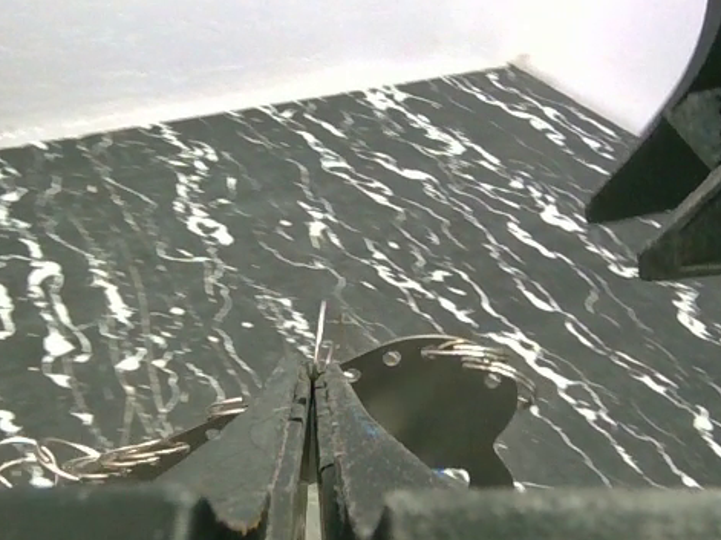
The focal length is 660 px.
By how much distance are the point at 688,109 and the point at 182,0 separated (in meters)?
0.47

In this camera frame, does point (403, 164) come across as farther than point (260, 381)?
Yes

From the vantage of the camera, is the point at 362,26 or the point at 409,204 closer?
the point at 409,204

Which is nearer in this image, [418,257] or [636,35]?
[418,257]

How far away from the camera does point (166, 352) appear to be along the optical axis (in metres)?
0.41

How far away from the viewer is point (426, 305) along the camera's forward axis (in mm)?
496

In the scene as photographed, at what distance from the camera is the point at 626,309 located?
0.53 m

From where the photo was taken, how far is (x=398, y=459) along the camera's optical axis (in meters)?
0.09

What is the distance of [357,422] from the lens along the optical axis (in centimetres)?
10.2

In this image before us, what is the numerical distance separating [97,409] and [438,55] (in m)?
0.64

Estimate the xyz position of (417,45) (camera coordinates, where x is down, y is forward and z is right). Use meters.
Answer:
(-0.272, 0.817, 0.068)

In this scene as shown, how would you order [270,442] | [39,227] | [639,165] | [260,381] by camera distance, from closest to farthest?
1. [270,442]
2. [639,165]
3. [260,381]
4. [39,227]

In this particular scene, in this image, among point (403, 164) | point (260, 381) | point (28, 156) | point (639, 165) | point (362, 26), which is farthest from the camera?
point (362, 26)

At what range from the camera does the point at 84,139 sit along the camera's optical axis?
59.7cm

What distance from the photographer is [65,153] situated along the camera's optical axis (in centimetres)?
57.4

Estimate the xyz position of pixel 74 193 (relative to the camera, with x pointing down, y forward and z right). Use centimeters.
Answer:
(-6.3, 53.2, -23.5)

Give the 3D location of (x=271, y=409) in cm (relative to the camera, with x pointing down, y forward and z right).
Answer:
(2.3, 10.7, -1.5)

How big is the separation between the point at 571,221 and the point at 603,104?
29.9cm

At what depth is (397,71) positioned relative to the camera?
2.666 feet

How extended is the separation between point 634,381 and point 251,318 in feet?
0.89

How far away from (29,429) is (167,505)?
0.37 metres

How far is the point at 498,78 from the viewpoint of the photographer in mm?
874

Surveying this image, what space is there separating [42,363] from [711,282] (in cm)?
53.3
